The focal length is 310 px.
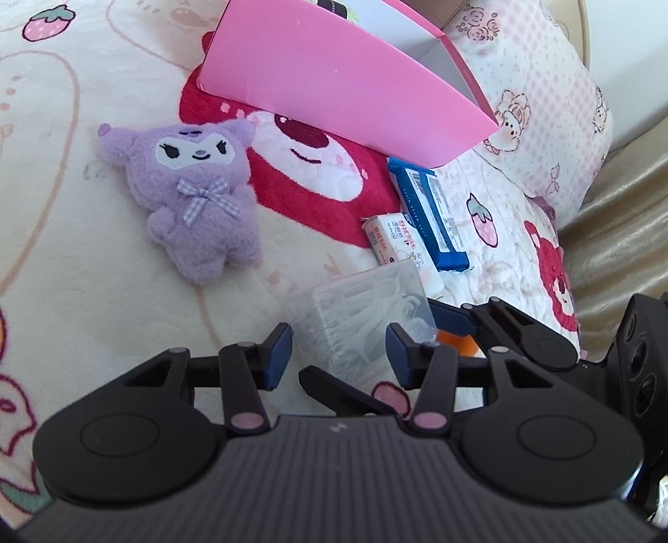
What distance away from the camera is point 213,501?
0.038 m

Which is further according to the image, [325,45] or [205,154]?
[325,45]

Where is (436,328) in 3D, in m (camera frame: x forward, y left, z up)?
(0.196, -0.065, -0.047)

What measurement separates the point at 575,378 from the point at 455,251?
0.187 m

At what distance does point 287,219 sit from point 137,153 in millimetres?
108

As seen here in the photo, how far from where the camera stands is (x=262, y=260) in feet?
0.609

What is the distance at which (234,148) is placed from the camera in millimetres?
173

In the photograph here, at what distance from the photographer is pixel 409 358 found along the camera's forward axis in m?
0.107

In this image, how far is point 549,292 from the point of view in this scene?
1.496 ft

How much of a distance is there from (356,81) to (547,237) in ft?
1.855

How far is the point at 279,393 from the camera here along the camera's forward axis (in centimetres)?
15.3

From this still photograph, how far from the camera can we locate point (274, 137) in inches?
9.31

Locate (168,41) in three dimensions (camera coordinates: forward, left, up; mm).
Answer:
(209, 159, 205)

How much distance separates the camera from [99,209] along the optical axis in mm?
134

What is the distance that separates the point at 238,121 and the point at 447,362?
187mm

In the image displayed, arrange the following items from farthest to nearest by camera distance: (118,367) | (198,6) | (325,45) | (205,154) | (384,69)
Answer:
1. (198,6)
2. (384,69)
3. (325,45)
4. (205,154)
5. (118,367)

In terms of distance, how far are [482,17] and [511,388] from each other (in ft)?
1.857

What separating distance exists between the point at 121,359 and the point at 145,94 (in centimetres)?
18.8

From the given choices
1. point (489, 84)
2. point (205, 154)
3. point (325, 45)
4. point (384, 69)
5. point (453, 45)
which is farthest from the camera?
point (489, 84)

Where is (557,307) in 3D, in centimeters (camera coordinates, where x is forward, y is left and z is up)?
(45.7, -40.0, -9.0)

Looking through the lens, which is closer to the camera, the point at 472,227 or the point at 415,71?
the point at 415,71

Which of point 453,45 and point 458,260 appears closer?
point 458,260

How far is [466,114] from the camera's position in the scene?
25.9 centimetres
